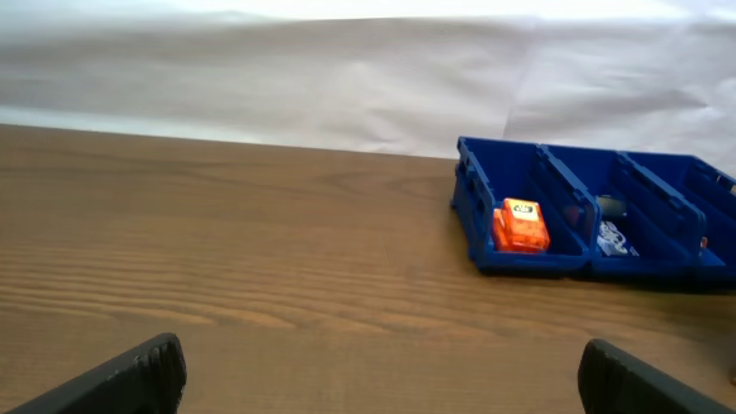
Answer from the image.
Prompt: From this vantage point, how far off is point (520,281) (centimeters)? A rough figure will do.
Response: The camera is 39 cm from point (520,281).

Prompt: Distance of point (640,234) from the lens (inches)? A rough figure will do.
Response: About 17 in from the camera.

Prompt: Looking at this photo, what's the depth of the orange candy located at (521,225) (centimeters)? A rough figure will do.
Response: 39 cm or so.

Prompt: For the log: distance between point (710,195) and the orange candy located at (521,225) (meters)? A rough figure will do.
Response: Straight line: 0.25 m.

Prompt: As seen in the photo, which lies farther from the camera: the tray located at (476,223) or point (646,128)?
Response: Point (646,128) lies farther out.

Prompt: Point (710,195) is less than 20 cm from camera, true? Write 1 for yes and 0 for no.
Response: 0

